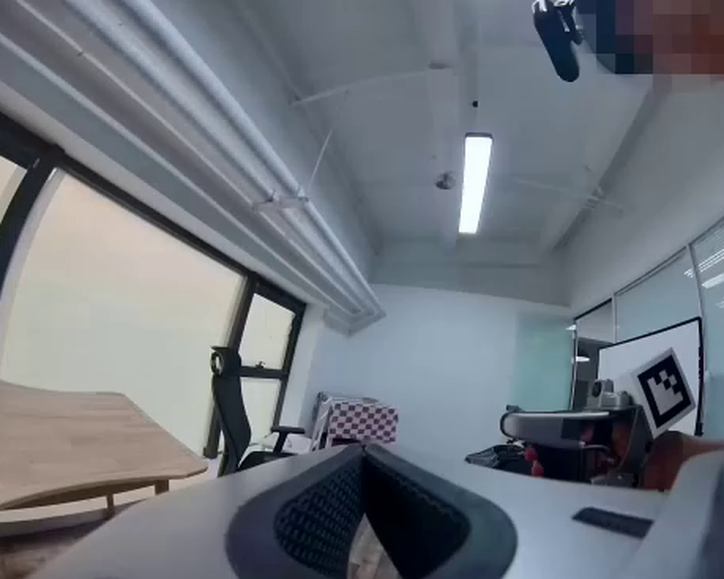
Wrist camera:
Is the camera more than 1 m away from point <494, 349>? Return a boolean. True
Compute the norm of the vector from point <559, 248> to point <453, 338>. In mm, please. 2189 mm.
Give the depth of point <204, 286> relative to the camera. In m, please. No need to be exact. 1.64 m.
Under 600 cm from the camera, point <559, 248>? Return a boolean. True
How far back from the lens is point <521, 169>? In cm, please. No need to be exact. 212 cm.
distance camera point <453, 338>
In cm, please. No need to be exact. 305 cm.
